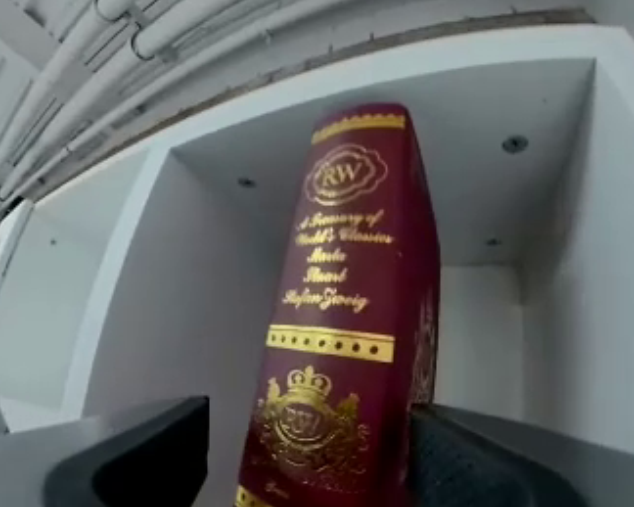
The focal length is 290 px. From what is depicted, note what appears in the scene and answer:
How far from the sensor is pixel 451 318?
0.301 metres

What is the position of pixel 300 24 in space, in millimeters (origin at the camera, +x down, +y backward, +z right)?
(-643, -714, -42)

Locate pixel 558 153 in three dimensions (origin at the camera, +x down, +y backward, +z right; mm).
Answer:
(-61, -146, 145)

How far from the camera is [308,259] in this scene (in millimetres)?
112

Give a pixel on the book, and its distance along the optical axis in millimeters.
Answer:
(321, 459), 78 millimeters

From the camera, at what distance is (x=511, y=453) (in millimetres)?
47

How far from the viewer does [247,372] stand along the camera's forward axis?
0.866 feet

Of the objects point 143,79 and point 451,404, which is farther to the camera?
point 143,79

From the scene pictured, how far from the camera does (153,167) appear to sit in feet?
0.645

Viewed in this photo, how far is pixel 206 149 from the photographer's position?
0.197 metres

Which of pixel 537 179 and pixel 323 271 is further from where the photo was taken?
pixel 537 179

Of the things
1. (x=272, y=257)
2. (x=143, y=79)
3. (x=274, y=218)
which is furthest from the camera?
(x=143, y=79)

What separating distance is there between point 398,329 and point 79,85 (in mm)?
1848

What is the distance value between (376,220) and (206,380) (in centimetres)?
19.3

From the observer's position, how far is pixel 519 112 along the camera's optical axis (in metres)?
0.131

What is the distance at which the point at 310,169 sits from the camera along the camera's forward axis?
5.45 inches

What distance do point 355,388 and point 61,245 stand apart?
23.09 inches

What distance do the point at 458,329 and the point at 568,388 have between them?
15.0cm
